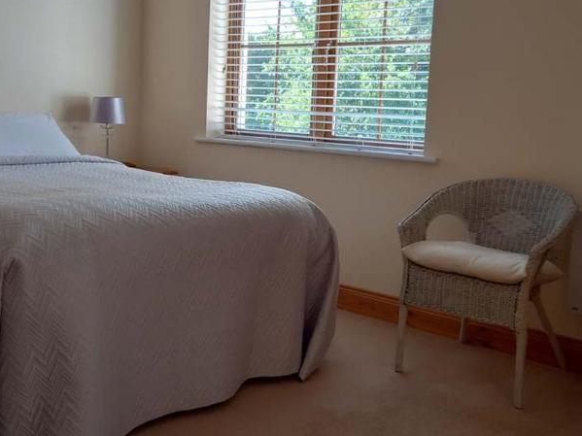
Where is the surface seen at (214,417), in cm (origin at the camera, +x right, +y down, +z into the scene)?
(-26, 67, 225)

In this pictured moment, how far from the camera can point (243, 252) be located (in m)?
2.32

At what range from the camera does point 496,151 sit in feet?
10.1

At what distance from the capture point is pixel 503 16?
2.98 meters

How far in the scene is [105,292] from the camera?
1.89m

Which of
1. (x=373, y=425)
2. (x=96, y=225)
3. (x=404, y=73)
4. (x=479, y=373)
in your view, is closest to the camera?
(x=96, y=225)

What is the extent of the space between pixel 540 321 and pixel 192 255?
5.32ft

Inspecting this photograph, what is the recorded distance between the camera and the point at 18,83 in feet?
12.1

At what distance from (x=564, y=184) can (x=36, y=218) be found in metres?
2.17

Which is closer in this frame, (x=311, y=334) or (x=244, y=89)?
(x=311, y=334)

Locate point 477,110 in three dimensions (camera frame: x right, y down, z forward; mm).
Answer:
(862, -504, 3103)

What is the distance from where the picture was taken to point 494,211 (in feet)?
9.68

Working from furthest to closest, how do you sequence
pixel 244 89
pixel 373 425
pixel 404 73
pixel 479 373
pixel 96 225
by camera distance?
pixel 244 89
pixel 404 73
pixel 479 373
pixel 373 425
pixel 96 225

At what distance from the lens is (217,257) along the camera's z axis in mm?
2220

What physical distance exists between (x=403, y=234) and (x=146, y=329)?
1.24 meters

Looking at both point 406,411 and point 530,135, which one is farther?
point 530,135

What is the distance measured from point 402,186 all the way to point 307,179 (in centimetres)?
59

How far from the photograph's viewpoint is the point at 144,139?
4.50 m

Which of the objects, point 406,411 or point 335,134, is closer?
point 406,411

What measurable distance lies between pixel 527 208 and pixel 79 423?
6.61ft

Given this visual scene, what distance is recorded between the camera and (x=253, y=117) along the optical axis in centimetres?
406

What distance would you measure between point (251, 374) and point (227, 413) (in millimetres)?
227

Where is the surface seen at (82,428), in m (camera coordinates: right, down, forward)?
(-0.56, 0.56, 1.76)
